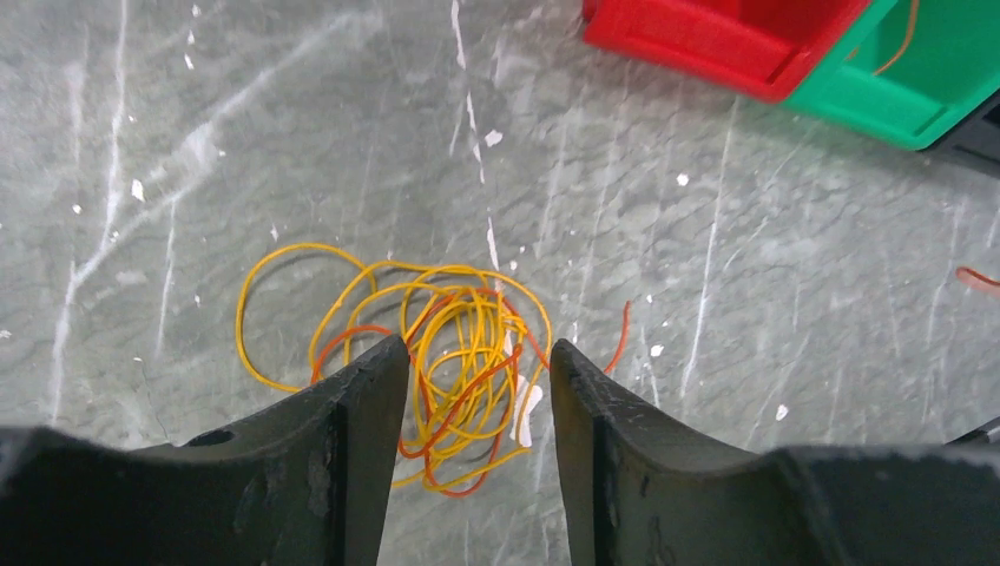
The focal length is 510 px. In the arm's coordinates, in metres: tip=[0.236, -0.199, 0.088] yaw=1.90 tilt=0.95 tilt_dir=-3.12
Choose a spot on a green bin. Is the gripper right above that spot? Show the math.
Green bin: at (905, 105)
Where the gripper would land: (423, 328)
Error right in the picture ~ 0.267 m
Error up in the picture ~ 0.121 m
Picture right, in the arm's axes = (cos(yaw), sin(yaw)) = (cos(1.90), sin(1.90)) = (-0.323, 0.946)
Picture up, in the arm's axes = (-sin(yaw), cos(yaw)) = (-0.946, -0.323)
Move = error right * picture right + error up * picture up = 0.267 * (-0.323, 0.946) + 0.121 * (-0.946, -0.323) = (-0.201, 0.213) m
New position = tip + move = (0.236, -0.199) + (-0.201, 0.213) = (0.035, 0.014) m
Length of the move = sqrt((-0.201)**2 + 0.213**2) = 0.293 m
Lined up (within 0.02 m)? 0.293 >= 0.02, so no
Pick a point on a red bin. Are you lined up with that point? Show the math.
Red bin: at (751, 44)
Where the gripper would land: (423, 328)
Error right in the picture ~ 0.150 m
Error up in the picture ~ 0.133 m
Picture right, in the arm's axes = (cos(yaw), sin(yaw)) = (cos(1.90), sin(1.90)) = (-0.323, 0.946)
Picture up, in the arm's axes = (-sin(yaw), cos(yaw)) = (-0.946, -0.323)
Move = error right * picture right + error up * picture up = 0.150 * (-0.323, 0.946) + 0.133 * (-0.946, -0.323) = (-0.174, 0.099) m
New position = tip + move = (0.236, -0.199) + (-0.174, 0.099) = (0.062, -0.100) m
Length of the move = sqrt((-0.174)**2 + 0.099**2) = 0.200 m
Lined up (within 0.02 m)? 0.200 >= 0.02, so no
